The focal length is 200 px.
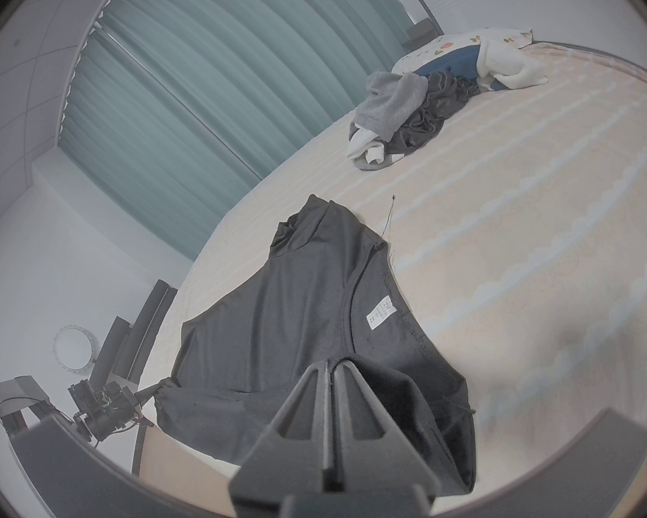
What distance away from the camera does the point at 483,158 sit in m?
0.206

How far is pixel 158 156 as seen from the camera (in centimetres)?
142.5

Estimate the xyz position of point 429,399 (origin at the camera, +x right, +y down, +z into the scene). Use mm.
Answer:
(76, 101, 115)

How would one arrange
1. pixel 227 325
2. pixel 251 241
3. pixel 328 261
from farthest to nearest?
pixel 251 241
pixel 227 325
pixel 328 261

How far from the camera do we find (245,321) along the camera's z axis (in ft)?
1.106

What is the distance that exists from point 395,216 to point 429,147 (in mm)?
171

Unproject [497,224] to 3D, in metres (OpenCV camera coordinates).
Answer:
(0.168, -0.034, 0.154)

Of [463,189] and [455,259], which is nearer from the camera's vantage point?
[455,259]

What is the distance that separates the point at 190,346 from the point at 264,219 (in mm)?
447

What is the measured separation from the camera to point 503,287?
124 mm

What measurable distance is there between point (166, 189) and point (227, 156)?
2.670 feet

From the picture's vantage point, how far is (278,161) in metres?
1.570

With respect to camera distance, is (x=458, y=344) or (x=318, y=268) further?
(x=318, y=268)

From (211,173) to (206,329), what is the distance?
1.703 metres

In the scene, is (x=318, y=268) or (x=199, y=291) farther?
(x=199, y=291)

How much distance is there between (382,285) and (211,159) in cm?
193.2

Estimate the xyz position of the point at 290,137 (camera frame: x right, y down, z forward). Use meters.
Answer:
(-0.262, -0.966, 1.432)

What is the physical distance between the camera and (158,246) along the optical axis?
2.061m

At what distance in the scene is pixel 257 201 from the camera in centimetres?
95.8

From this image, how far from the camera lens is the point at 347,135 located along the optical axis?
26.43 inches

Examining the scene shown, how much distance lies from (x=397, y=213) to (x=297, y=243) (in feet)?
0.624

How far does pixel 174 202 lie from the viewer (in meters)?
1.792

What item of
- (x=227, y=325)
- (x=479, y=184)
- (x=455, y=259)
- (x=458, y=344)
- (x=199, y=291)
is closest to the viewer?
(x=458, y=344)
